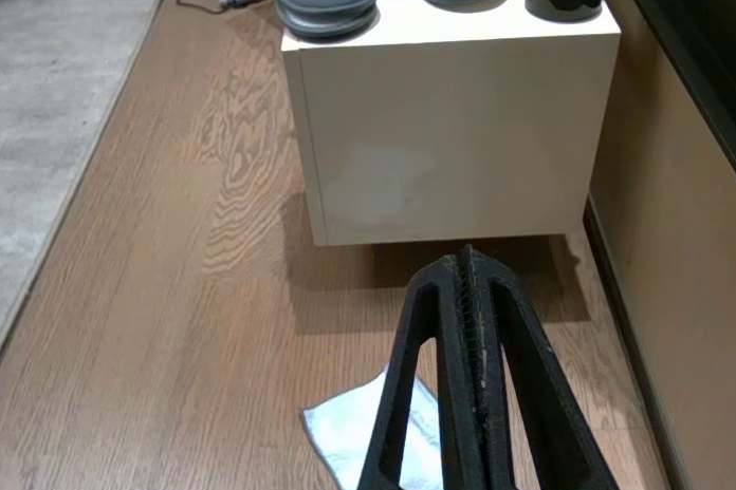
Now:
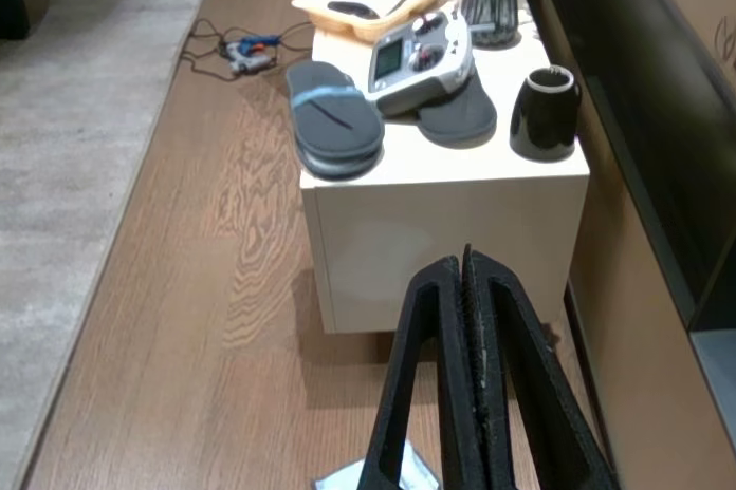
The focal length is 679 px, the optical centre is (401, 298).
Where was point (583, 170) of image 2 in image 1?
[613, 29]
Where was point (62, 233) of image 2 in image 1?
[30, 161]
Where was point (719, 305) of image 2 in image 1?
out of view
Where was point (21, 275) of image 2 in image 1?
out of view
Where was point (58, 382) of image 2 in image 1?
[17, 310]
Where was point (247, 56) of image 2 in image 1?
out of view
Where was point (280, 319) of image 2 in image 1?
[267, 243]
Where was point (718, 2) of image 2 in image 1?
out of view
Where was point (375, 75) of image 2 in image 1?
out of view
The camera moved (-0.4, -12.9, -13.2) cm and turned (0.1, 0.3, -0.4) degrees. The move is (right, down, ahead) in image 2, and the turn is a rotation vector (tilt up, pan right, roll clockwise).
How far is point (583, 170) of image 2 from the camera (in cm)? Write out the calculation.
Match in image 1: (613, 29)
Lens distortion: small
Without the rotation = (613, 29) rotated by (-0.1, -0.3, 0.4) degrees = (611, 32)
Parallax in y = 32 - 170 = -138 px
Pixels from centre = 32 - 298 = -266 px
Depth = (focal length · move down - pixels from centre · move ahead) / parallax = (679 · (-12.9) - (-266) · (-13.2)) / (-138) = (-8759.1 - 3511.2) / (-138) = -12270.3 / (-138) = 88.9 cm
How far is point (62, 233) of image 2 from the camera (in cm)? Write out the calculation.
Match in image 1: (30, 161)
Lens distortion: small
Without the rotation = (30, 161) rotated by (-0.1, -0.3, 0.4) degrees = (26, 159)
Parallax in y = 159 - 233 = -74 px
Pixels from centre = 159 - 298 = -139 px
Depth = (focal length · move down - pixels from centre · move ahead) / parallax = (679 · (-12.9) - (-139) · (-13.2)) / (-74) = (-8759.1 - 1834.8) / (-74) = -10593.9 / (-74) = 143.2 cm
